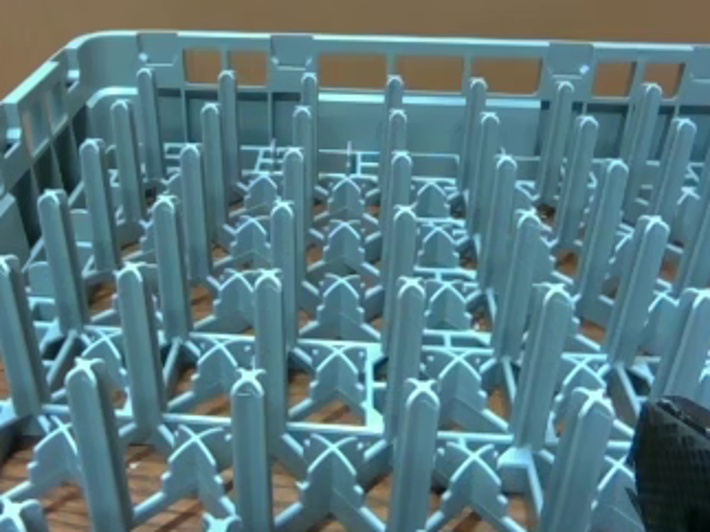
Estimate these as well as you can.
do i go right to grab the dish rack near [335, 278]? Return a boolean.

True

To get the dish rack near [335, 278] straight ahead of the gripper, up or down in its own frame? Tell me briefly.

Shift down.

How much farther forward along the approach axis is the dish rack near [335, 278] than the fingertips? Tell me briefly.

About 9.9 inches, forward only.

